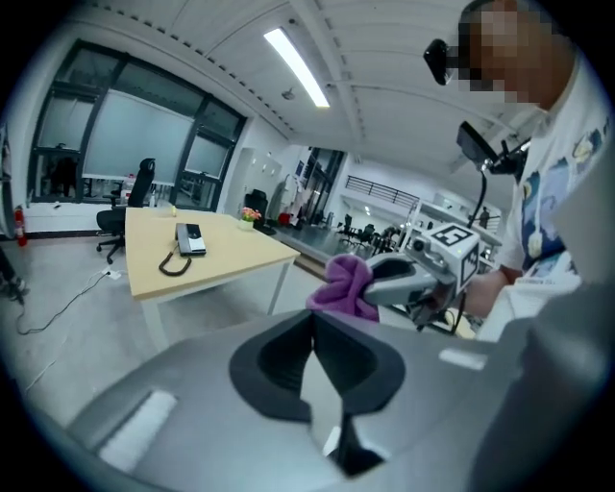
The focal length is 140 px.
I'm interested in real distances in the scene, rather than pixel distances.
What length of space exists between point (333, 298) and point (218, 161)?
10.595ft

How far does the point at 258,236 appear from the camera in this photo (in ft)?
3.59

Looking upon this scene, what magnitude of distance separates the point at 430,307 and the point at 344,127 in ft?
9.96

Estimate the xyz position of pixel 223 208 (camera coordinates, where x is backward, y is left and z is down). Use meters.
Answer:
(-2.506, 1.645, -0.658)

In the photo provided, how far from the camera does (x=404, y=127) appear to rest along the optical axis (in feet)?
5.13

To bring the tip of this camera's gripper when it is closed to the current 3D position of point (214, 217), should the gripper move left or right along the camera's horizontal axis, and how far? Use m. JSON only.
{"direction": "left", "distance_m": 0.846}

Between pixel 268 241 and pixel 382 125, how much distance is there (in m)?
2.42

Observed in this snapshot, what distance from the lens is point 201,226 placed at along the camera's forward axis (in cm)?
84.9

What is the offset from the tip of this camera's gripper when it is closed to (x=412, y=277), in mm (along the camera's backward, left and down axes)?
(-43, -118, -11)

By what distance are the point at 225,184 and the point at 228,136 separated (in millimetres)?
987

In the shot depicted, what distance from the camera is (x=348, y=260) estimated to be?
158 millimetres

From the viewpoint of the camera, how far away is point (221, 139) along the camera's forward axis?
6.899 feet

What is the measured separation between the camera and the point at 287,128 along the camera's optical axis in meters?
2.85

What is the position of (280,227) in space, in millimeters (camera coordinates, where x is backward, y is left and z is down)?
(-3809, 779, -403)

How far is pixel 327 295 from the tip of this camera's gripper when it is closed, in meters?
0.05

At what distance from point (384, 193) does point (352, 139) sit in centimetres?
359.1

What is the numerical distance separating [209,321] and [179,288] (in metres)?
0.93

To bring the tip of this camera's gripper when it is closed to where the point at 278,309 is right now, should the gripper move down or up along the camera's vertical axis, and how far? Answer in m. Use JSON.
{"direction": "down", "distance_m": 0.666}

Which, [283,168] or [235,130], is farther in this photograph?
[283,168]

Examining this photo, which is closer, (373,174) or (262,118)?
(262,118)

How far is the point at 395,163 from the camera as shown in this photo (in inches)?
91.82

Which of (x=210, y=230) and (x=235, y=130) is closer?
(x=210, y=230)

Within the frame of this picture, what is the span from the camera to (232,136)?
2.31 m

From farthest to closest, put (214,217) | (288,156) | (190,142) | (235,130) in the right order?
(288,156), (235,130), (190,142), (214,217)

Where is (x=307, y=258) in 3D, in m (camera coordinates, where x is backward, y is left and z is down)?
(-2.676, 0.024, 0.311)

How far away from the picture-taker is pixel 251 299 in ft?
4.73

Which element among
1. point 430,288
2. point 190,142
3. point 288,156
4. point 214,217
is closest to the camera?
point 430,288
